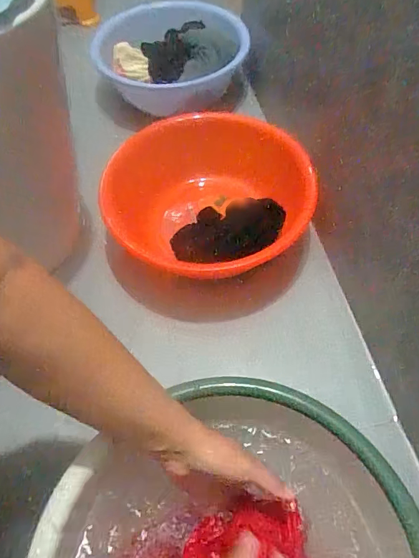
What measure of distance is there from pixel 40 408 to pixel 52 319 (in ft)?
2.22

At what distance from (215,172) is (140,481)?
560 millimetres

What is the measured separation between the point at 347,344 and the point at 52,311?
0.46m

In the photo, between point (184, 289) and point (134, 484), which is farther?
point (184, 289)

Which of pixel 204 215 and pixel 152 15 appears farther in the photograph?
pixel 152 15

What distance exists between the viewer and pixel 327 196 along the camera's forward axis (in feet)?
2.04

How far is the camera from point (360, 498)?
454 millimetres

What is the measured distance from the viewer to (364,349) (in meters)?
0.62

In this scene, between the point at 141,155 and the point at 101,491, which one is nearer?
the point at 101,491

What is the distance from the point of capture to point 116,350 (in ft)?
1.20

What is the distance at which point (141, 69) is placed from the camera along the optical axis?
35.64 inches

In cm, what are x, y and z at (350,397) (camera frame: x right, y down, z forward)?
(21.3, 18.0, 62.5)

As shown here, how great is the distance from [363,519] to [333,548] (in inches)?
1.76

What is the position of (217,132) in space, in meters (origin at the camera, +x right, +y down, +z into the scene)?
(0.015, -0.267, 0.754)

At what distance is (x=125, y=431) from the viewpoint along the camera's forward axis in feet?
1.24

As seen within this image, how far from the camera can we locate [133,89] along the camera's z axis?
856 millimetres

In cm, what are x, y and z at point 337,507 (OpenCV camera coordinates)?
(14.0, 25.1, 45.2)

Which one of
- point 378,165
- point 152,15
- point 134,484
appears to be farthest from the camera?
point 152,15

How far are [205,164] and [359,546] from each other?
0.64 m

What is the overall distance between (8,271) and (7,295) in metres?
0.02

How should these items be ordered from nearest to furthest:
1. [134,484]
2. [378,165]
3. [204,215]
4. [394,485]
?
[394,485] < [134,484] < [378,165] < [204,215]

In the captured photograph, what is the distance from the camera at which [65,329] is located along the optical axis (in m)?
0.34

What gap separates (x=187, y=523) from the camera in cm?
43.2
